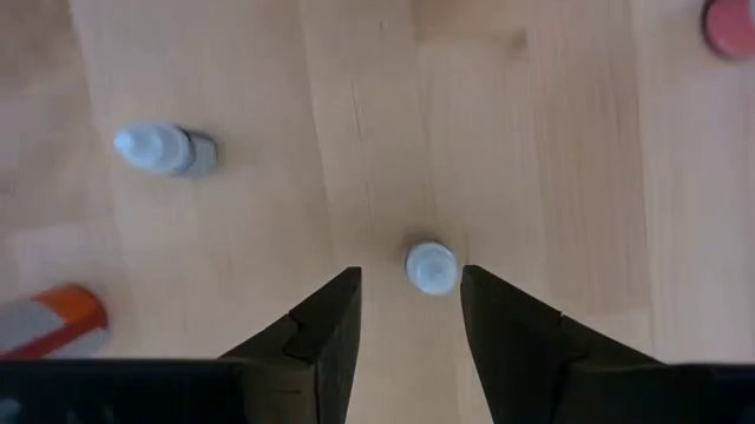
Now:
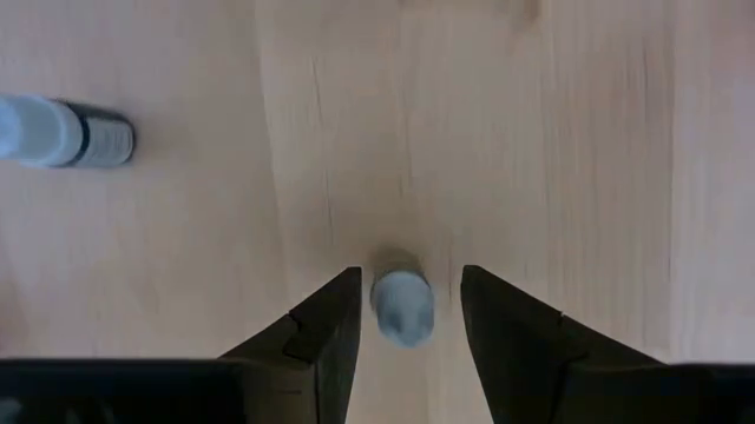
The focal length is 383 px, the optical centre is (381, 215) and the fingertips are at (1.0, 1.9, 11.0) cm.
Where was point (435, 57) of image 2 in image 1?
[447, 81]
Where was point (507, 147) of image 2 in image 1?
[507, 151]
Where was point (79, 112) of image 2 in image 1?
[187, 134]
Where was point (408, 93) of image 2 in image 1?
[427, 110]
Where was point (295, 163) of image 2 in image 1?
[341, 168]
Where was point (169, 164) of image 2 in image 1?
[244, 170]
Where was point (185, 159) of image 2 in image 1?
[256, 166]
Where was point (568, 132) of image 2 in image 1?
[555, 136]
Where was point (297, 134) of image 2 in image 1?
[342, 146]
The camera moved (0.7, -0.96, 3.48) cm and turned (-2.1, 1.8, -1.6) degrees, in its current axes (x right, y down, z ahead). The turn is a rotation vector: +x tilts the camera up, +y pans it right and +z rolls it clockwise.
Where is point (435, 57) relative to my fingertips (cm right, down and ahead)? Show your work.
In image 1: (447, 81)
Lens distortion: small
Without the rotation = (447, 81) rotated by (2.1, -1.8, 1.6) degrees = (439, 68)
Disparity in y = 68 − 57 = 11 px
Pixels from centre = 68 − 215 = -147 px
Depth = (focal length × move down − pixels from centre × move ahead) / disparity = (383 × (-0.96) − (-147) × 3.48) / 11 = (-367.68 − (-511.56)) / 11 = 143.88 / 11 = 13.1 cm
Right of the camera = (x − centre x) × depth / focal length = (435 − 381) × 13.1 / 383 = 1.8 cm
Down from the camera = (y − centre y) × depth / focal length = (57 − 215) × 13.1 / 383 = -5.4 cm
Offset = (right, down, depth) − fingertips = (1.8, -5.4, 13.1) − (1.0, 1.9, 11.0) = (0.8, -7.3, 2.1) cm
Would the fingertips close on that exact spot? no
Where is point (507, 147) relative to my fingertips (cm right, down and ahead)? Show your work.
In image 1: (507, 151)
Lens distortion: small
Without the rotation = (507, 151) rotated by (2.1, -1.8, 1.6) degrees = (497, 141)
Disparity in x = 497 − 507 = -10 px
Pixels from centre = 497 − 381 = 116 px
Depth = (focal length × move right − pixels from centre × move ahead) / disparity = (383 × 0.7 − 116 × 3.48) / (-10) = (268.1 − 403.68) / (-10) = -135.58 / (-10) = 13.6 cm
Right of the camera = (x − centre x) × depth / focal length = (507 − 381) × 13.6 / 383 = 4.5 cm
Down from the camera = (y − centre y) × depth / focal length = (147 − 215) × 13.6 / 383 = -2.4 cm
Offset = (right, down, depth) − fingertips = (4.5, -2.4, 13.6) − (1.0, 1.9, 11.0) = (3.5, -4.3, 2.6) cm
Would the fingertips close on that exact spot? no
